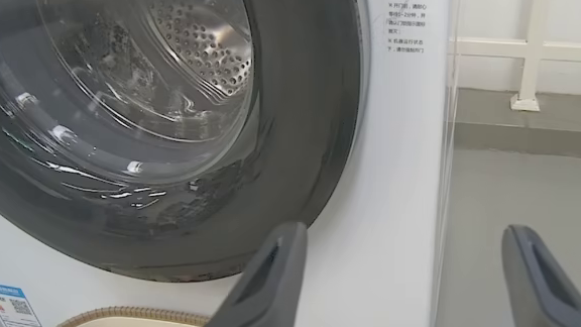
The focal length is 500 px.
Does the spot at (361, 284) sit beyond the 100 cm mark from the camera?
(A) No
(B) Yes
A
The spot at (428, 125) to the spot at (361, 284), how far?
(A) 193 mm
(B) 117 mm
A
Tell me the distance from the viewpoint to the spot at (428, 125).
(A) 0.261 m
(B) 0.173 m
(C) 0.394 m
C
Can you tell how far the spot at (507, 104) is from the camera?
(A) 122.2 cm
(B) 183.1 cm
A
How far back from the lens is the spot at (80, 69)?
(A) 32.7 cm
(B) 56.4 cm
B
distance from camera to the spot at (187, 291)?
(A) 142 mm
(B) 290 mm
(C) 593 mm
C
